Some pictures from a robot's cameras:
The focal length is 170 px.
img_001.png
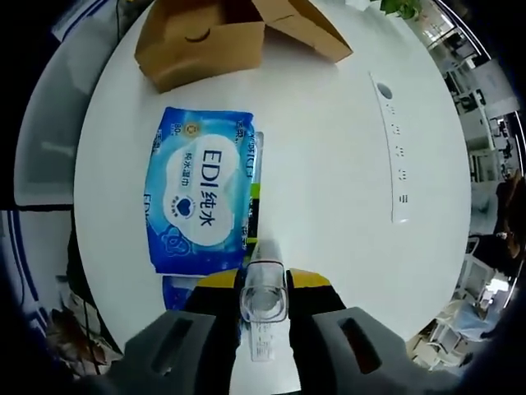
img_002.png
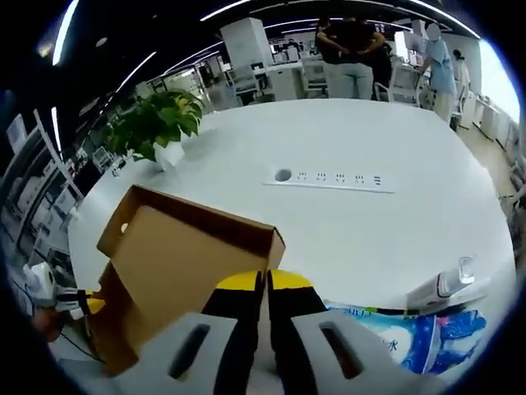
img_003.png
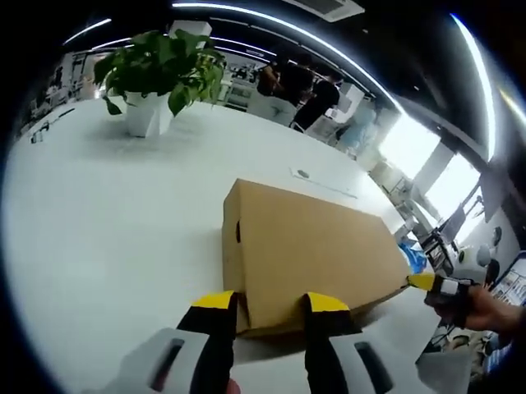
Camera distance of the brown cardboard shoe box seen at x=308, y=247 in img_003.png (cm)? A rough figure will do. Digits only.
15
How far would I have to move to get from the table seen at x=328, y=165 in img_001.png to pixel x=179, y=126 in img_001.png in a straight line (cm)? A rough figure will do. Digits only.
18
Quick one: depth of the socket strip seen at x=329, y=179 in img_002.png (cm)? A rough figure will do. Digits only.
34
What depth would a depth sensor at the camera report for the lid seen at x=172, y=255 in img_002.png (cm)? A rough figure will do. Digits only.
19
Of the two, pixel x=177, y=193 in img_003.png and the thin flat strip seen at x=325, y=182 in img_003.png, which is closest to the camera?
pixel x=177, y=193 in img_003.png
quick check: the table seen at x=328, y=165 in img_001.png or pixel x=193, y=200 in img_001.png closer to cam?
pixel x=193, y=200 in img_001.png
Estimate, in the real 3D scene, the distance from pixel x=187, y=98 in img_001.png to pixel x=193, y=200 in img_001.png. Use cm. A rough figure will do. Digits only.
15
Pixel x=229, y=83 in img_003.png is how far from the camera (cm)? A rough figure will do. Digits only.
222
